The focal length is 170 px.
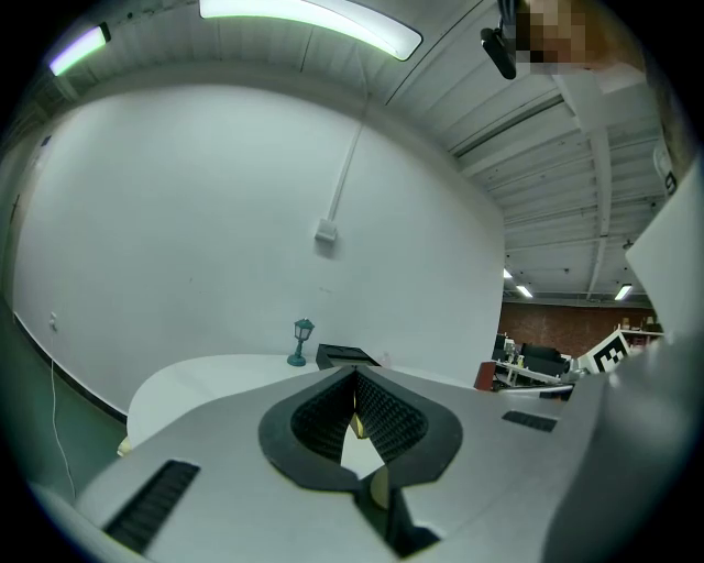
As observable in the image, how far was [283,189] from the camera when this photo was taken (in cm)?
68.2

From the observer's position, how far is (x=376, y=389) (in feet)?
0.253

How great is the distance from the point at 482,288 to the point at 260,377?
1736 millimetres

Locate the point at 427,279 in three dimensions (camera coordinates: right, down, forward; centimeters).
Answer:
(47.7, -2.4, 100.8)

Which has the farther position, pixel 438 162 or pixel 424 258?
pixel 438 162

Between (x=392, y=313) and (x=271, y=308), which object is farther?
(x=392, y=313)

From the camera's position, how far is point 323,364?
0.577m

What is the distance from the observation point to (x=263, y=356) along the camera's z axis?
573mm

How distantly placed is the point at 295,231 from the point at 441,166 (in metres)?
1.338

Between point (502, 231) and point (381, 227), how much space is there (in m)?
1.839

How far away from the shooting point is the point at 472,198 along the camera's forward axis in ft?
4.266

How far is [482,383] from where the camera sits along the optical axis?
1.351m

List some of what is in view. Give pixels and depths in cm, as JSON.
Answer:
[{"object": "box", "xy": [345, 355], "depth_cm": 64.3}]

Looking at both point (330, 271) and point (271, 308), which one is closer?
point (271, 308)

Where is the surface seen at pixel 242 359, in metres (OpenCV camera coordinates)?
(-0.397, 0.272, 0.501)

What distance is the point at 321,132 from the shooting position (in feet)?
2.457

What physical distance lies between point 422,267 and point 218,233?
1.104 meters

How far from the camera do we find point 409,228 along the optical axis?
0.959 m
